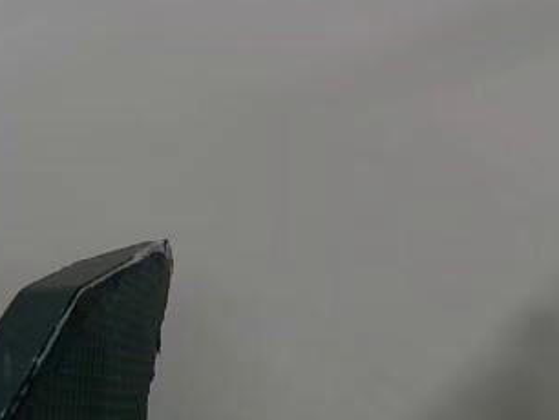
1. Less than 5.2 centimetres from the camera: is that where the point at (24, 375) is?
nope
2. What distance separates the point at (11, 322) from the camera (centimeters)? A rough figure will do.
7 centimetres
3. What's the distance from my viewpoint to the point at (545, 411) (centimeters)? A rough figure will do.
11 centimetres
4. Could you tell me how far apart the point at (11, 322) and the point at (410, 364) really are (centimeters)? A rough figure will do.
6 centimetres
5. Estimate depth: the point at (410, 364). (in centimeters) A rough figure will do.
11 centimetres
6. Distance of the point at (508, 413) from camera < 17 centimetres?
yep
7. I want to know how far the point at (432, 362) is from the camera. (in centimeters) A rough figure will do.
11 centimetres
